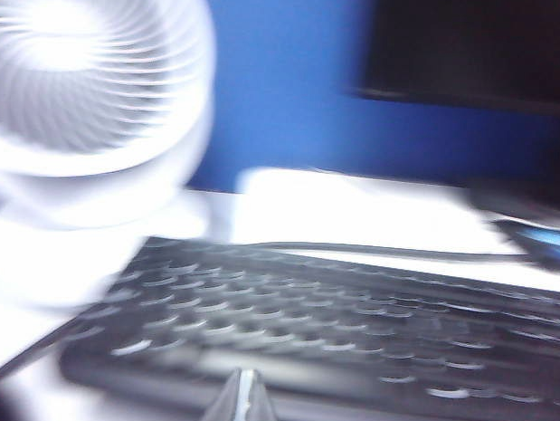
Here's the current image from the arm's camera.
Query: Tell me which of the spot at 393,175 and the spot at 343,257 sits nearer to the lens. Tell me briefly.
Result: The spot at 343,257, it seems.
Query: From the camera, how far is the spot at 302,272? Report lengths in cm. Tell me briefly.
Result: 31.4 cm.
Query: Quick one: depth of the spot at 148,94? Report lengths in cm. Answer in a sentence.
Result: I'd estimate 34.8 cm.
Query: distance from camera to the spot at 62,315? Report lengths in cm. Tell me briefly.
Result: Somewhere near 33.4 cm.
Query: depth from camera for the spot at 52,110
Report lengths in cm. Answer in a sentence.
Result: It's roughly 33.4 cm from the lens.
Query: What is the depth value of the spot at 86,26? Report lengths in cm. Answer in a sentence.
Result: The depth is 33.1 cm.
